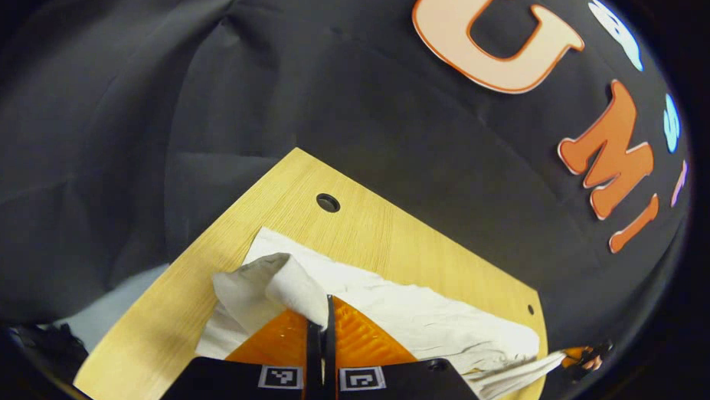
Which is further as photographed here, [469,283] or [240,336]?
[469,283]

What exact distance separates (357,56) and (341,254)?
41.4cm

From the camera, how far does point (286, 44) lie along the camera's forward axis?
371 mm

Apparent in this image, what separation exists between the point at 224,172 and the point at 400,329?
1.765 feet

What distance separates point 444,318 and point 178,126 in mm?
718

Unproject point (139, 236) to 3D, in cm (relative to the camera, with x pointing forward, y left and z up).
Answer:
(48.3, 59.5, -12.5)

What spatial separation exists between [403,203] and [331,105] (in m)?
0.321

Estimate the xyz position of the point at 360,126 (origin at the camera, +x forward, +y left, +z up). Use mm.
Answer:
(491, -14, 175)

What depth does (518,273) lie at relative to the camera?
696 millimetres

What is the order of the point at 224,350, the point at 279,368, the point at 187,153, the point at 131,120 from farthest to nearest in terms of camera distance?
the point at 187,153 > the point at 131,120 > the point at 224,350 > the point at 279,368

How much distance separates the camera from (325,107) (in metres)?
0.478

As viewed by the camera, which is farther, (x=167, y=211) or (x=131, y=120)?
(x=167, y=211)

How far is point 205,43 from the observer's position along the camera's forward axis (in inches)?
12.04

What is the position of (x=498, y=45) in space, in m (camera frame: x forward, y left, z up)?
(0.279, -0.255, 0.285)

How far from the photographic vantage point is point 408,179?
22.21 inches

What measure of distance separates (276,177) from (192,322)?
35.4 cm

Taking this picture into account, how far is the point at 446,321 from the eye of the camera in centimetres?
42.1

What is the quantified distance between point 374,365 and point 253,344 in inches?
2.00

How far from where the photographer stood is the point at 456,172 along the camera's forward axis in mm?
511

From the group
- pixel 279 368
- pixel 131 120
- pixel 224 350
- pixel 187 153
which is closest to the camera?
pixel 279 368

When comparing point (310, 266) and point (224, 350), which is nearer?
point (224, 350)

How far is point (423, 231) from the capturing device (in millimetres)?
631

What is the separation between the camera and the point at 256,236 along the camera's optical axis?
1.145 ft
